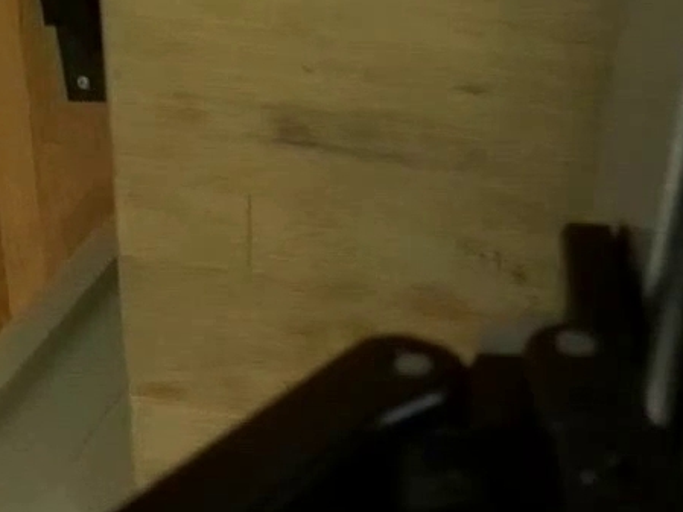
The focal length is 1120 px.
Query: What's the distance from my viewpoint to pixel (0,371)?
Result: Roughly 0.903 m from the viewpoint.
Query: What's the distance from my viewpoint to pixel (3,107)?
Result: Roughly 1.339 m from the viewpoint.
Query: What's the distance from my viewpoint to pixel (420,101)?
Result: Roughly 0.266 m from the viewpoint.
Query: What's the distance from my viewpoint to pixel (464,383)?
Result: Roughly 0.125 m from the viewpoint.
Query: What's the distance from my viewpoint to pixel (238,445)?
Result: Roughly 0.109 m from the viewpoint.
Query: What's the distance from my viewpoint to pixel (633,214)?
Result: Roughly 0.159 m from the viewpoint.
